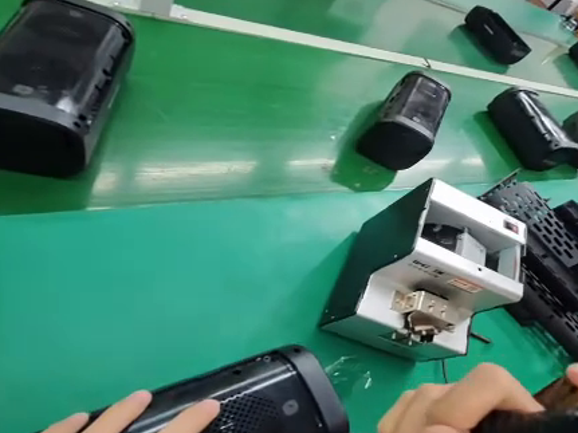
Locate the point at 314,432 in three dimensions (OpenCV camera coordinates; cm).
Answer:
(1.7, 19.0, 26.7)

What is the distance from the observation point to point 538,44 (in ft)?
6.055

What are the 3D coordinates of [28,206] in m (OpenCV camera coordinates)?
(-0.232, -0.010, 0.434)

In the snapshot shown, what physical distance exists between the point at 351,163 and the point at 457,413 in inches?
20.50

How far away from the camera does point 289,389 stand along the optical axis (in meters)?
0.277

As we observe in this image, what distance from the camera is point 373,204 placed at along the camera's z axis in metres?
0.568

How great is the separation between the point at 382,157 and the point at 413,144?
50 mm

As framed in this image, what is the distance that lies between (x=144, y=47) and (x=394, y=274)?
50.9cm

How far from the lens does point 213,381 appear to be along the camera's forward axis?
28.0 cm

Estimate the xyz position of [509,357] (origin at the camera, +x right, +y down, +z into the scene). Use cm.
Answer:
(28.0, 23.8, 48.2)

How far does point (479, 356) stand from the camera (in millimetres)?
474

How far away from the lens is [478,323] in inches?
19.59

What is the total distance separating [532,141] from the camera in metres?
0.839

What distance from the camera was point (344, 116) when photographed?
2.389 ft

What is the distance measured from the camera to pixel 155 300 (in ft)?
1.231
